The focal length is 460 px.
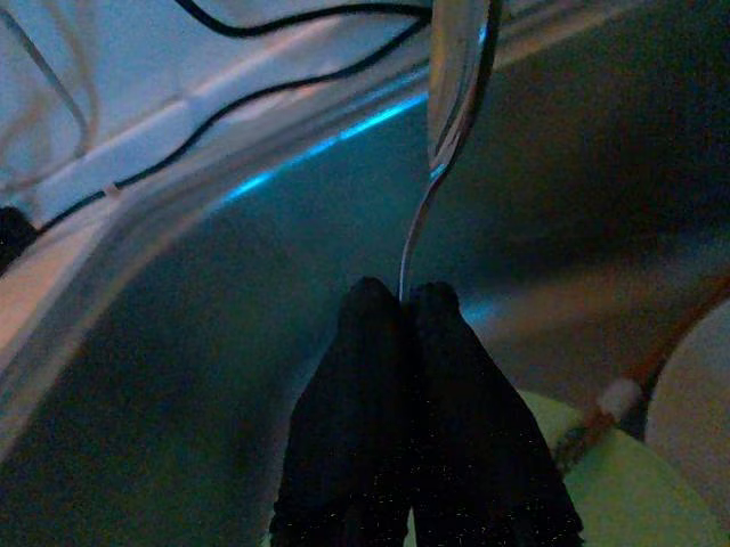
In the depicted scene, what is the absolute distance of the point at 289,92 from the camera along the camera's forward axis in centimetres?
32.5

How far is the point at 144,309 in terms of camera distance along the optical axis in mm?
264

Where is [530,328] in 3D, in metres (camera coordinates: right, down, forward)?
(0.108, 0.041, 0.295)

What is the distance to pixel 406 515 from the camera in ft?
0.20

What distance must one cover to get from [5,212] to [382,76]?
348 mm

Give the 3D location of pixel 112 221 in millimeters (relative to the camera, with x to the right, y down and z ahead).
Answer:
(-181, -32, 327)

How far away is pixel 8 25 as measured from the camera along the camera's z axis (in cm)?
30.3

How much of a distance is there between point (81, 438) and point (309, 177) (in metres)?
0.18

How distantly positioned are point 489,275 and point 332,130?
13.9 cm

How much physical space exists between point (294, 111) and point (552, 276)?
0.20 metres

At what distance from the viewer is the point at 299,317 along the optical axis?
0.32 meters

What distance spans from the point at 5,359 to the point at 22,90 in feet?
0.69

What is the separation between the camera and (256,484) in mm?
294

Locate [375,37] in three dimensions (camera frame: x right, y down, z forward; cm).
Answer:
(0.8, -15.0, 29.8)

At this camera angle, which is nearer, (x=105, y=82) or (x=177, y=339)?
(x=177, y=339)

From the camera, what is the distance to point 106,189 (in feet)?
1.23

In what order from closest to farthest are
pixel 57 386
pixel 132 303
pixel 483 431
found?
1. pixel 483 431
2. pixel 57 386
3. pixel 132 303

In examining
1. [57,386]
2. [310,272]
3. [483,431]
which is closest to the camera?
[483,431]

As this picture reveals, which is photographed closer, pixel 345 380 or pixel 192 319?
pixel 345 380

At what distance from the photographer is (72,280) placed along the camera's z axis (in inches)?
11.17

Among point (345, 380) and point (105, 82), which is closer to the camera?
point (345, 380)

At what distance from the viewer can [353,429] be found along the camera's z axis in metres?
0.06

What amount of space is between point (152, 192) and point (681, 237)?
34.8 centimetres
